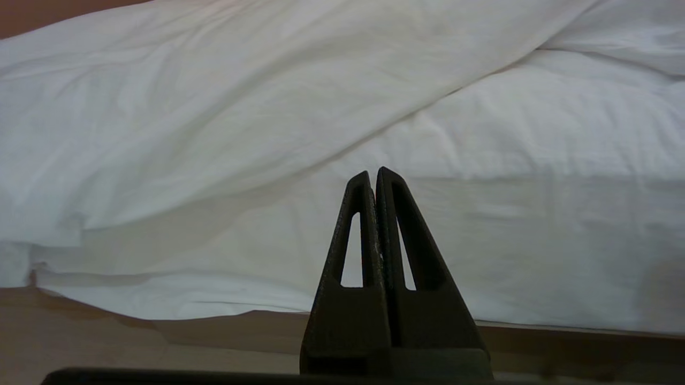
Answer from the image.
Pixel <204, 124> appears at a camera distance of 335 millimeters.
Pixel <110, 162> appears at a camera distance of 325 millimeters.
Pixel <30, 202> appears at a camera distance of 330 millimeters.
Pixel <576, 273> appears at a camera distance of 391 millimeters.
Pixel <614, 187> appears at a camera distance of 340 millimeters.
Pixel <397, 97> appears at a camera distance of 369 millimeters.
